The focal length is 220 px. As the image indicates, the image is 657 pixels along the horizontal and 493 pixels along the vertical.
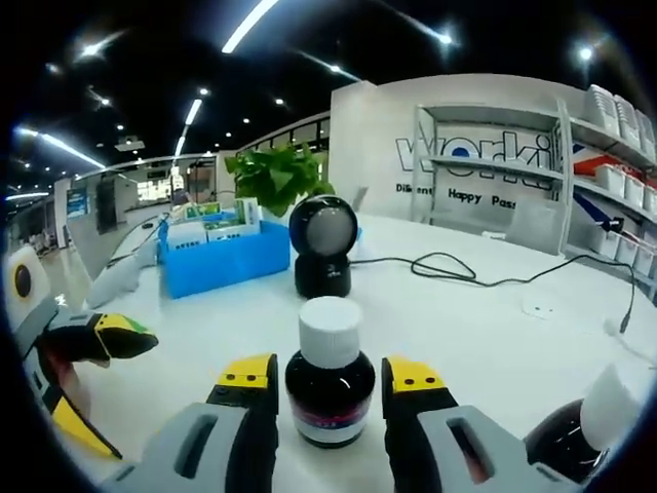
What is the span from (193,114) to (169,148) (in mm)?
2451

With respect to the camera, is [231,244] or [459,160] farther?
[459,160]

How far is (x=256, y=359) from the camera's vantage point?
0.087 metres

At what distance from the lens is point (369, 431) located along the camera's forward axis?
0.110 meters

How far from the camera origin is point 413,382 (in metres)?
0.075

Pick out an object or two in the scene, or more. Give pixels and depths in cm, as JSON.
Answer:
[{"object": "white counter", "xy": [462, 329], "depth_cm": 21.6}, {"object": "leafy plant", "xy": [272, 175], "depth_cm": 54.3}]

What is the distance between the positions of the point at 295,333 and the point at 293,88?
412.6cm

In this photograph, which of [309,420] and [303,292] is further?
[303,292]

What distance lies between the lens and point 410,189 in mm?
2590

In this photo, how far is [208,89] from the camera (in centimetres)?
236.7

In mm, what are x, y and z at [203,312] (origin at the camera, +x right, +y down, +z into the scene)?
(-174, 77, 237)

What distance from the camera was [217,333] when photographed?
0.204m

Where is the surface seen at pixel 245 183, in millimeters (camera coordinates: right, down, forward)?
(-261, -201, 561)

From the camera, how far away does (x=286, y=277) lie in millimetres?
355

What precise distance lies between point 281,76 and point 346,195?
7.474ft

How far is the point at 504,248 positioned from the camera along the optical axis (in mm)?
581

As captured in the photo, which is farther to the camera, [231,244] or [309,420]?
[231,244]

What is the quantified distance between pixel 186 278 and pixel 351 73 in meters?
3.376
